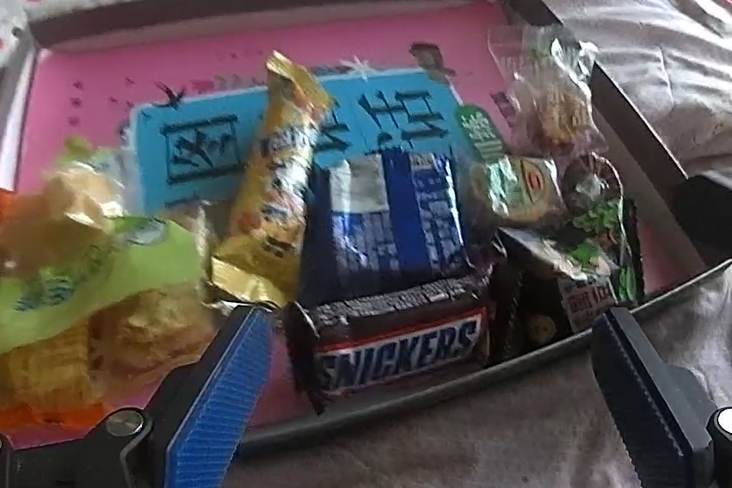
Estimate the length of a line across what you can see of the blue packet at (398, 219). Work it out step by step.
Real size: about 5.5 cm
Endpoints: (309, 233), (459, 210)
Size in the image = sqrt((459 - 309)^2 + (233 - 210)^2) = 152 px
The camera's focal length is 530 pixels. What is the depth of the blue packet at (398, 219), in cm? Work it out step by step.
Distance from the camera = focal length * real size / size in the image = 530 * 5.5 / 152 = 19.2 cm
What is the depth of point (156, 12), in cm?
25.0
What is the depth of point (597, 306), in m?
0.181
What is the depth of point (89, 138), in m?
0.210
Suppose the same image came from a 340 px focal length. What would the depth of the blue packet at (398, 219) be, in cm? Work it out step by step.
Distance from the camera = focal length * real size / size in the image = 340 * 5.5 / 152 = 12.3 cm
